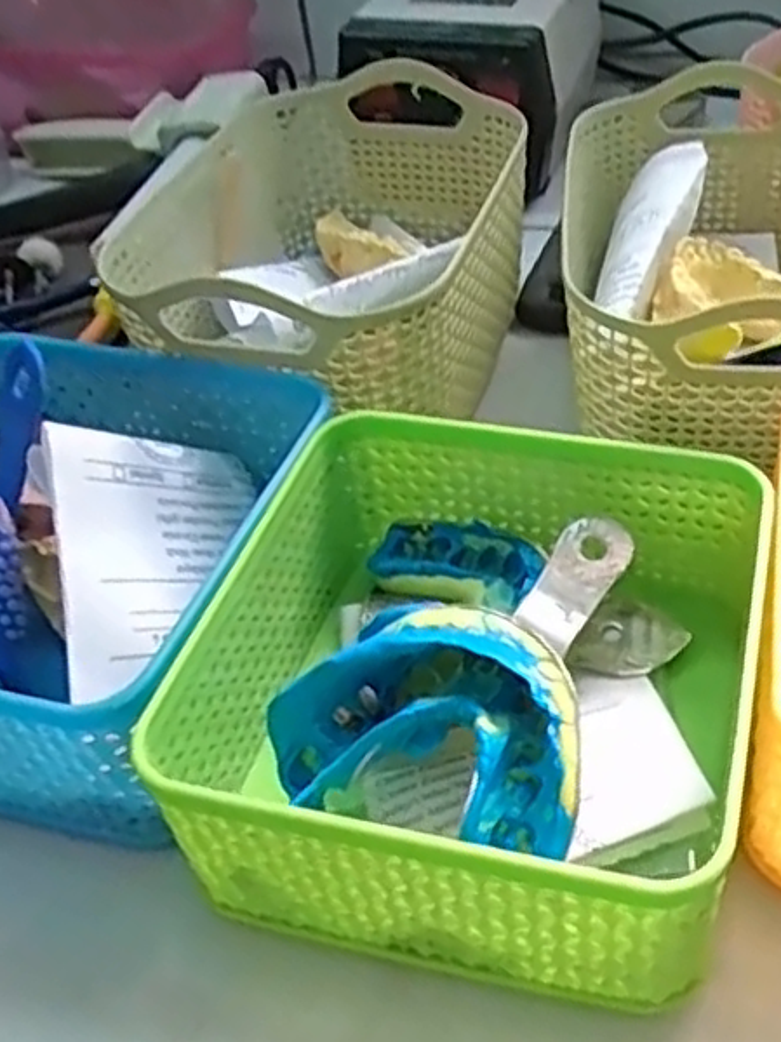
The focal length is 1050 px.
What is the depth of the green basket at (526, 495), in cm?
27.3
